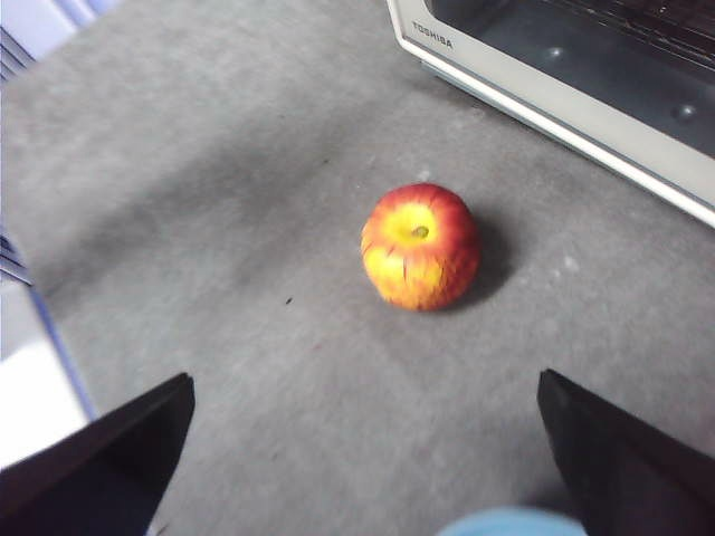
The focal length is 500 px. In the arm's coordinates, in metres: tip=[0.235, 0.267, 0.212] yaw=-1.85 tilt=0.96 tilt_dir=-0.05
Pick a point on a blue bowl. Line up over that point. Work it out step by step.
Blue bowl: at (515, 518)
Spot straight below the gripper: (467, 495)
Error right in the image ≈ 0.026 m
Error up in the image ≈ -0.017 m
Image right, in the arm's axes = (cos(yaw), sin(yaw)) = (cos(-1.85), sin(-1.85)) = (-0.276, -0.961)
Image up, in the arm's axes = (-sin(yaw), cos(yaw)) = (0.961, -0.276)
Move = error right × image right + error up × image up = 0.026 × (-0.276, -0.961) + (-0.017) × (0.961, -0.276) = (-0.024, -0.020) m
New position = tip + move = (0.235, 0.267) + (-0.024, -0.020) = (0.211, 0.247) m
Length of the move = √((-0.024)² + (-0.020)²) = 0.031 m
Lined up to begin with (within 0.02 m)? 0.031 ≥ 0.02, so no
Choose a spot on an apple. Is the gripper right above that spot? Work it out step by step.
Apple: at (420, 246)
Spot straight below the gripper: (467, 495)
Error right in the image ≈ -0.006 m
Error up in the image ≈ 0.118 m
Image right, in the arm's axes = (cos(yaw), sin(yaw)) = (cos(-1.85), sin(-1.85)) = (-0.276, -0.961)
Image up, in the arm's axes = (-sin(yaw), cos(yaw)) = (0.961, -0.276)
Move = error right × image right + error up × image up = -0.006 × (-0.276, -0.961) + 0.118 × (0.961, -0.276) = (0.115, -0.027) m
New position = tip + move = (0.235, 0.267) + (0.115, -0.027) = (0.350, 0.240) m
Length of the move = √(0.115² + (-0.027)²) = 0.118 m
Lined up (within 0.02 m)? 0.118 ≥ 0.02, so no
